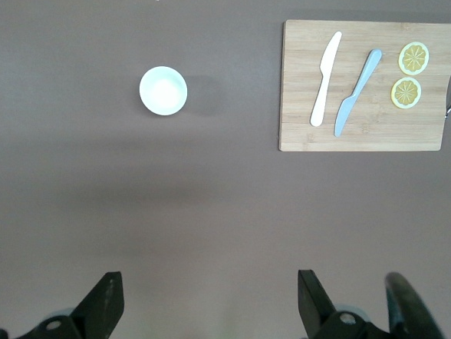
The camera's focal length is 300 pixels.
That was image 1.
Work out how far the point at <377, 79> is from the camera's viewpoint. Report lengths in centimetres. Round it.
Approximately 55 centimeters

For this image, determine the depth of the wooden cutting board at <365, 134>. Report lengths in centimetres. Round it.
Approximately 58 centimeters

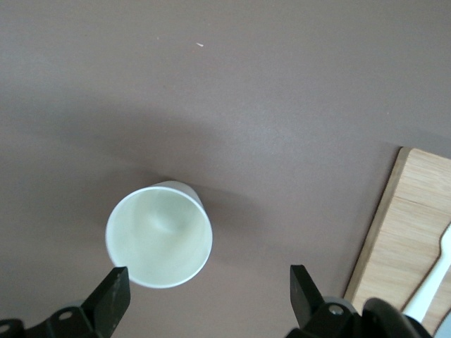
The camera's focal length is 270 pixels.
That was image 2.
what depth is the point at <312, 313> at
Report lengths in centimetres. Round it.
Approximately 11 centimeters

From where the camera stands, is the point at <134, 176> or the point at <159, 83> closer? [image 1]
The point at <159, 83>

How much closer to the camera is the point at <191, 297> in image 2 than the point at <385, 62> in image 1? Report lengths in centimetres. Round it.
26 centimeters

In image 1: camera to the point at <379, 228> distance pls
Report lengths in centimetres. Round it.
Approximately 63 centimeters

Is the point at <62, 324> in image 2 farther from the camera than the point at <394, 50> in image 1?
No

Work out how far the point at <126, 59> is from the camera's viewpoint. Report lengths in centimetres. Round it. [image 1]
Approximately 54 centimeters

